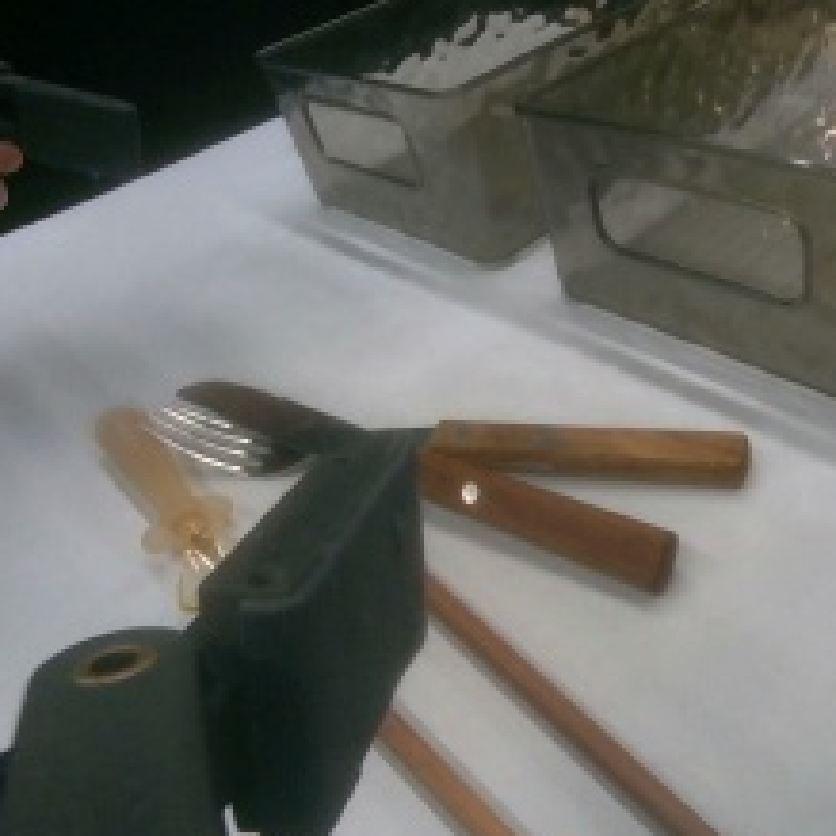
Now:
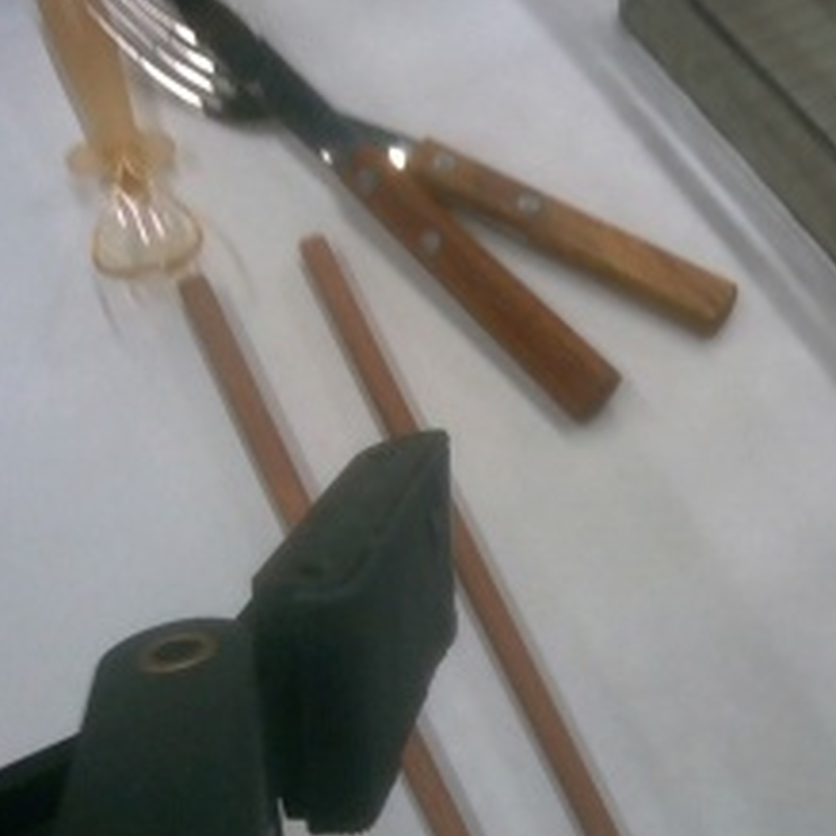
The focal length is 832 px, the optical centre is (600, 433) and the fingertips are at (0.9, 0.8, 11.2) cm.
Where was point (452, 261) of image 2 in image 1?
[494, 498]
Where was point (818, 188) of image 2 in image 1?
[781, 343]
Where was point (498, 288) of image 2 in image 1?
[539, 504]
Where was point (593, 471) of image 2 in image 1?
[684, 628]
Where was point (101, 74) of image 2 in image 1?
[158, 469]
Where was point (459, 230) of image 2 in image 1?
[492, 476]
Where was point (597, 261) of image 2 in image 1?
[617, 458]
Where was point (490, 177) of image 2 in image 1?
[504, 429]
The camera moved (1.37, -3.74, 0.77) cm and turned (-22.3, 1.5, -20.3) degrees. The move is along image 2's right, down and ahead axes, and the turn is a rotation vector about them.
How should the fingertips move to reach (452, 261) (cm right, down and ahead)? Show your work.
Same point in image 1: (494, 498)
Lens distortion: small
With the camera's turn undone = (494, 498) rotated by (22.3, -1.5, 20.3) degrees = (508, 123)
Disparity in y = 123 - 261 = -138 px
Pixels from centre = 123 - 433 = -310 px
Depth = (focal length * move down - pixels from centre * move ahead) / disparity = (832 * (-3.74) - (-310) * 0.77) / (-138) = (-3111.68 - (-238.7)) / (-138) = -2872.98 / (-138) = 20.8 cm
Right of the camera = (x - centre x) * depth / focal length = (452 - 600) * 20.8 / 832 = -3.7 cm
Down from the camera = (y - centre y) * depth / focal length = (261 - 433) * 20.8 / 832 = -4.3 cm
Offset = (right, down, depth) - fingertips = (-3.7, -4.3, 20.8) - (0.9, 0.8, 11.2) = (-4.6, -5.1, 9.6) cm
If I closed now, would that point be between the fingertips? no
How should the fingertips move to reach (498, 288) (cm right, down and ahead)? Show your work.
Same point in image 1: (539, 504)
Lens distortion: small
With the camera's turn undone = (539, 504) rotated by (22.3, -1.5, 20.3) degrees = (551, 147)
Disparity in y = 147 - 288 = -141 px
Pixels from centre = 147 - 433 = -286 px
Depth = (focal length * move down - pixels from centre * move ahead) / disparity = (832 * (-3.74) - (-286) * 0.77) / (-141) = (-3111.68 - (-220.22)) / (-141) = -2891.46 / (-141) = 20.5 cm
Right of the camera = (x - centre x) * depth / focal length = (498 - 600) * 20.5 / 832 = -2.5 cm
Down from the camera = (y - centre y) * depth / focal length = (288 - 433) * 20.5 / 832 = -3.6 cm
Offset = (right, down, depth) - fingertips = (-2.5, -3.6, 20.5) - (0.9, 0.8, 11.2) = (-3.4, -4.4, 9.3) cm
If I closed now, would that point be between the fingertips? no
